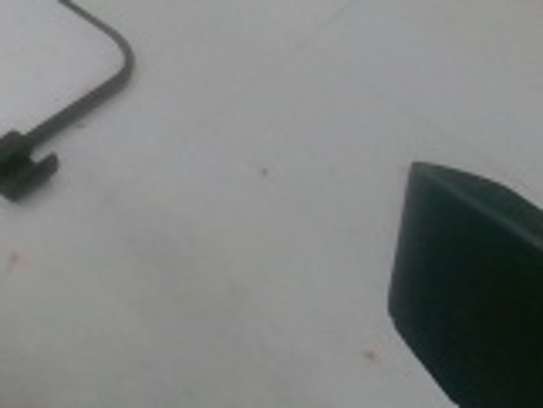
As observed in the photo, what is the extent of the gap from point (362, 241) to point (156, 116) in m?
0.078

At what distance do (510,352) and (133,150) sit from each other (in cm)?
16.4

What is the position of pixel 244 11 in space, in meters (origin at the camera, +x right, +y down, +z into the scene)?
(-0.012, -0.079, 0.306)

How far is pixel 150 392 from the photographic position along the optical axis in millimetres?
180

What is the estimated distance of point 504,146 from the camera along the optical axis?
1.010ft

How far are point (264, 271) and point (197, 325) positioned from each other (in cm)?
3.1

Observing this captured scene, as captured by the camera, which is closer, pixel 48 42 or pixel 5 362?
pixel 5 362

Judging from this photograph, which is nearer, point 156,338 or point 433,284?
point 433,284

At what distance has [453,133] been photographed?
0.988 ft

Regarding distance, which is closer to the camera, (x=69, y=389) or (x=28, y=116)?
(x=69, y=389)

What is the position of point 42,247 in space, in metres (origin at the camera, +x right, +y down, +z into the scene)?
(-0.063, 0.012, 0.194)

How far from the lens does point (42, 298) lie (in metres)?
0.184

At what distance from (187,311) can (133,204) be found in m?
0.038

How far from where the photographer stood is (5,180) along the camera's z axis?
0.199 meters

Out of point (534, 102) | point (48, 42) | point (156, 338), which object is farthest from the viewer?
point (534, 102)

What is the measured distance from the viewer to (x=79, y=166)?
21.7 centimetres

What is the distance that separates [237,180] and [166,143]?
0.085 ft

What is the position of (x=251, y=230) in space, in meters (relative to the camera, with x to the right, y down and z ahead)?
(-0.007, 0.008, 0.228)

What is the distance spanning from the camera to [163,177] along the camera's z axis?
22.8 cm

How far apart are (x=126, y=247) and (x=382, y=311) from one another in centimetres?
7.8

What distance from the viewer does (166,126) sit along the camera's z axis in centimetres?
24.3

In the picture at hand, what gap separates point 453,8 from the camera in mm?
369

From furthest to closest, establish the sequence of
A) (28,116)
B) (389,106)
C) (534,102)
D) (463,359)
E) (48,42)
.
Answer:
(534,102)
(389,106)
(48,42)
(28,116)
(463,359)
